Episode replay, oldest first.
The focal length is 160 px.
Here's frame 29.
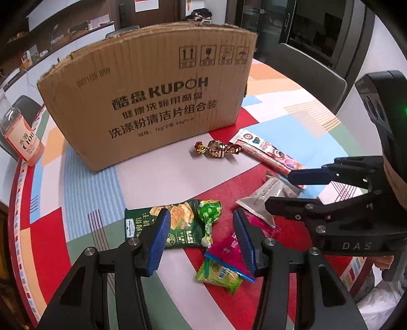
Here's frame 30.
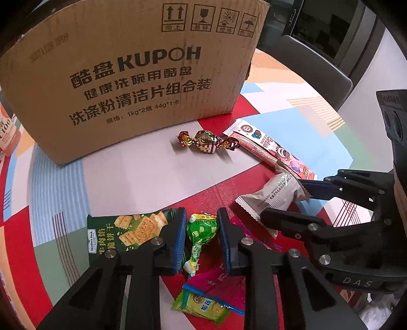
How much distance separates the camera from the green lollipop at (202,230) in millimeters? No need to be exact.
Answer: The depth is 104 millimeters.
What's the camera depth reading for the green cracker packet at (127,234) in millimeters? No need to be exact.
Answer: 105 millimeters or so.
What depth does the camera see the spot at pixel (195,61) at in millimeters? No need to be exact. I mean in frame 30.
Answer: Its depth is about 106 millimeters.
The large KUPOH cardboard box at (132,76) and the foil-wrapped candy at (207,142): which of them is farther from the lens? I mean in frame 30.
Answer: The more distant is the foil-wrapped candy.
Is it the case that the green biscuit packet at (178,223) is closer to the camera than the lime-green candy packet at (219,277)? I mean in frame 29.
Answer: No.
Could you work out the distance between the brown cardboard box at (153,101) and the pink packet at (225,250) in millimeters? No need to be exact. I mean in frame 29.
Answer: Somewhere around 160 millimeters.
